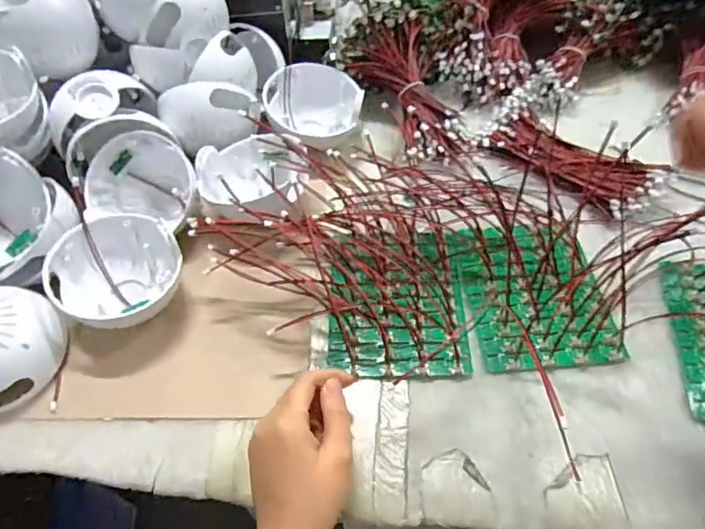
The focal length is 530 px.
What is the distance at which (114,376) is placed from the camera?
1.562ft

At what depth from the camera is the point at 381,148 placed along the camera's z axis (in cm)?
65.3

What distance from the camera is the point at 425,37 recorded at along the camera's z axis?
70.7 centimetres

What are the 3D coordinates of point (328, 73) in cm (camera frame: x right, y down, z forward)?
(-2.8, -22.8, 64.1)

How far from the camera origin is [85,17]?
559 millimetres

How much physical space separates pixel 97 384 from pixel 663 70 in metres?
0.773

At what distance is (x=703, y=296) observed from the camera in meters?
0.500

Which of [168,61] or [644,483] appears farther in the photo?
[168,61]

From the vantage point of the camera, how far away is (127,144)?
546 millimetres

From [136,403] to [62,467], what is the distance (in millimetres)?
70

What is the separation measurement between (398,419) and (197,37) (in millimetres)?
438

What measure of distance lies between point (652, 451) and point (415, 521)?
0.197 m

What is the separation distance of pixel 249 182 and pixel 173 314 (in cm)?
17.8

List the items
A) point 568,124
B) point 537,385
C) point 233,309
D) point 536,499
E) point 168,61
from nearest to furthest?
point 536,499, point 537,385, point 233,309, point 168,61, point 568,124

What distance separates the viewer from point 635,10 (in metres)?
0.699

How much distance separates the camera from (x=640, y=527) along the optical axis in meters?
0.395

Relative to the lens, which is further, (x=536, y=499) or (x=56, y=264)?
(x=56, y=264)

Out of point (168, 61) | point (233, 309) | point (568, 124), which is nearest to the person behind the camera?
point (233, 309)

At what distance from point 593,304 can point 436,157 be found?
0.238 metres

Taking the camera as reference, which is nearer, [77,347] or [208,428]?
[208,428]

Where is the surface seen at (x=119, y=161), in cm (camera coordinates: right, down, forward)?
(-24.4, -10.8, 56.0)

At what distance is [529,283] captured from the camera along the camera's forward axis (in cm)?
49.1

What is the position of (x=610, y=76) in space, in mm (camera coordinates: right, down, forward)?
(353, -257, 732)
